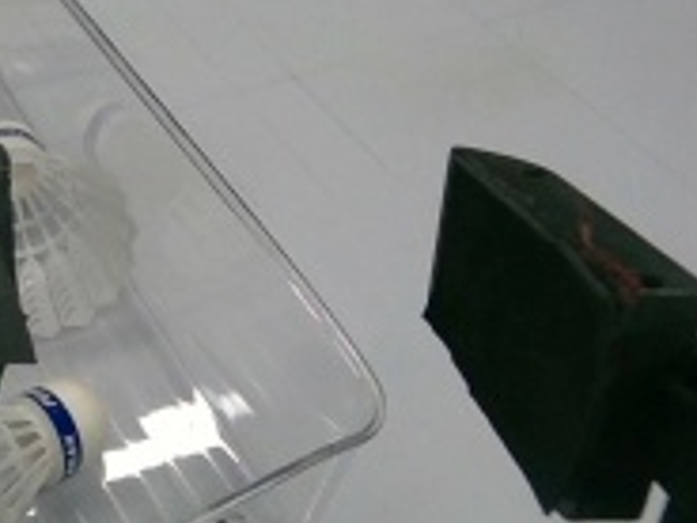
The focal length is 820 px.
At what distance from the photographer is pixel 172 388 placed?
0.248 metres

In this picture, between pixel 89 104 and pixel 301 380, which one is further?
pixel 89 104

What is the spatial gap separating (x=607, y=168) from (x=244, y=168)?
160mm

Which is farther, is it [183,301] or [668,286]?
[183,301]

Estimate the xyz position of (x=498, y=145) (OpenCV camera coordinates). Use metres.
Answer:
(0.062, -0.050, 0.373)

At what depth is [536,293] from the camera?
9.4 cm

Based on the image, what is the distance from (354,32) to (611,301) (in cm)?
34.3

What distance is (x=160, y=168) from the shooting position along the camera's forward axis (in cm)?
22.9

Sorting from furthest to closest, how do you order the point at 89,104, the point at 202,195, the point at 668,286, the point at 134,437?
the point at 89,104
the point at 134,437
the point at 202,195
the point at 668,286

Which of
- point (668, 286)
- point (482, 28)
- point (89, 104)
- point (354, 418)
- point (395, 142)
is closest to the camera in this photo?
point (668, 286)

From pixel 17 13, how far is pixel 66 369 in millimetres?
144

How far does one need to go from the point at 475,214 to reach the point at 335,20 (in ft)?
1.067

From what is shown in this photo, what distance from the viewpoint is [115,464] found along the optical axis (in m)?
0.226

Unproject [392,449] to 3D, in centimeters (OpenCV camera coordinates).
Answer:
(1.2, 5.7, 25.7)

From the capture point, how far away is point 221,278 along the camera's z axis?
0.219m

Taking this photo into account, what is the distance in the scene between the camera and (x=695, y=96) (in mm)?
436

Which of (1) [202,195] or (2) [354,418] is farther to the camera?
(1) [202,195]

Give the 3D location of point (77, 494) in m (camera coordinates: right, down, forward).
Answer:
(-0.074, 0.064, 0.216)

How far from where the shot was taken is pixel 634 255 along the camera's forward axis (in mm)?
90

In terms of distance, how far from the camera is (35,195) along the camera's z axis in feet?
0.863

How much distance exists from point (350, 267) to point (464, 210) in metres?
0.196

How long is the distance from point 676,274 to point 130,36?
0.324m

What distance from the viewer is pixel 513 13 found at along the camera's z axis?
0.453 m
